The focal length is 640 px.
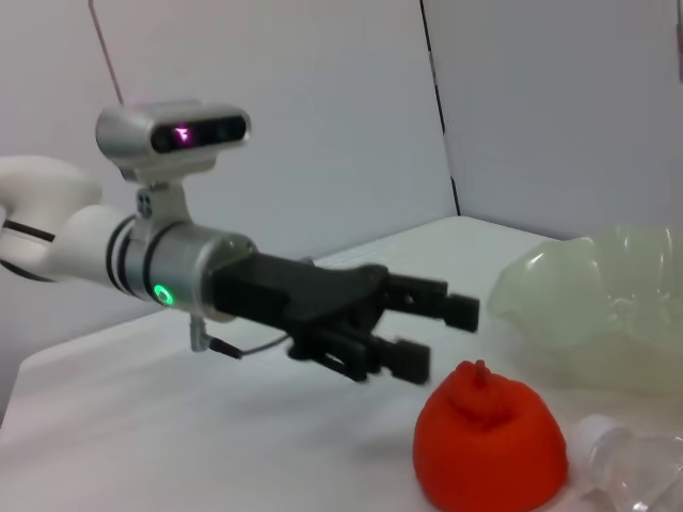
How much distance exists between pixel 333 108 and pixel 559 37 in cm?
30.0

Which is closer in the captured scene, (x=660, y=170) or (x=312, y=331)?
(x=312, y=331)

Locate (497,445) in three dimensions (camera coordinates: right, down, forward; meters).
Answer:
(0.075, 0.095, 0.328)

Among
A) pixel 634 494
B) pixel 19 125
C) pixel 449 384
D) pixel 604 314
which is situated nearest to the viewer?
pixel 634 494

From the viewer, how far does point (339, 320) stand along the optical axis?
349 millimetres

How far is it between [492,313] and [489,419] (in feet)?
0.500

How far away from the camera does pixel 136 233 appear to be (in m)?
0.406

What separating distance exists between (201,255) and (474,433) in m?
0.183

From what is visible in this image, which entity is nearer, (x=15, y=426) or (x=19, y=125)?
(x=15, y=426)

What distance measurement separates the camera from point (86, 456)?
1.653 ft

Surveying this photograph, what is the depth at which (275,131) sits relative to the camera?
0.819 metres

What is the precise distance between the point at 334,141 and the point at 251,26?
173mm

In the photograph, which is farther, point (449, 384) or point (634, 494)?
point (449, 384)

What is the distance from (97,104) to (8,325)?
0.916 ft

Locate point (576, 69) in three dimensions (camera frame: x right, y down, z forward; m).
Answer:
(0.223, -0.184, 0.637)

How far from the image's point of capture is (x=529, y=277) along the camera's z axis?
0.525 metres

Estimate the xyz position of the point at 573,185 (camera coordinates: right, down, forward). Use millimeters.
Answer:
(240, -77, 694)

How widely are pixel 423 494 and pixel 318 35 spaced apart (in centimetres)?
60.9

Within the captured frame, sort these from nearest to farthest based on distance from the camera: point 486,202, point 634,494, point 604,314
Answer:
point 634,494 < point 604,314 < point 486,202

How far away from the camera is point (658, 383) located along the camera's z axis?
0.407 m

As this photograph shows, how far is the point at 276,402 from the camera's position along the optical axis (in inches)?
20.33

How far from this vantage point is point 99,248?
41.7cm

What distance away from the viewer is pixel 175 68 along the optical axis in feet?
2.505
